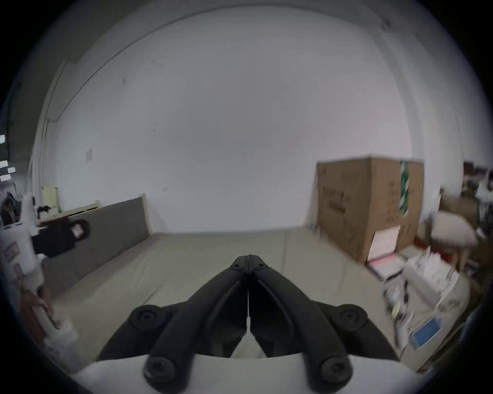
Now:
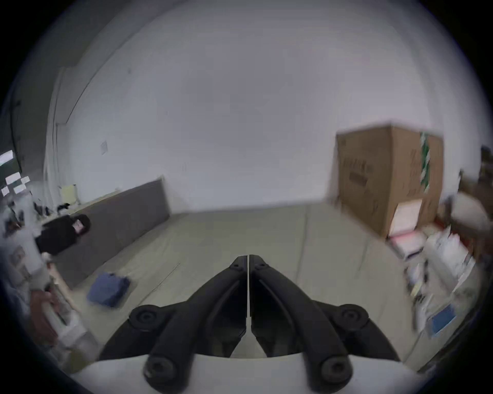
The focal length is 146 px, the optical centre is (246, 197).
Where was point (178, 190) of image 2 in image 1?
[158, 210]
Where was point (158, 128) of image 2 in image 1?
[144, 144]
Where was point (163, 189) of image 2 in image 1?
[144, 208]
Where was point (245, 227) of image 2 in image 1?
[224, 253]
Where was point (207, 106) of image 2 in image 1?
[193, 129]
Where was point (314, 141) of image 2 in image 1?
[295, 169]
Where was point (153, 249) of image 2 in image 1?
[131, 270]
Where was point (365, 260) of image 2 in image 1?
[343, 286]
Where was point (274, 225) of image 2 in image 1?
[253, 252]
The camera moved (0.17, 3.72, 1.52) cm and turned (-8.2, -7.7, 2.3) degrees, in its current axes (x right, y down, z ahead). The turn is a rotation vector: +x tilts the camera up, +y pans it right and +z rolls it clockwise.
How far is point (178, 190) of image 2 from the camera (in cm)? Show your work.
Same point in image 1: (158, 210)
Lens distortion: too large to triangulate
Estimated depth ≈ 125.3 cm
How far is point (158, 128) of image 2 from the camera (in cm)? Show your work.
Same point in image 1: (144, 144)
Lens distortion: too large to triangulate
Estimated depth ≈ 111.3 cm
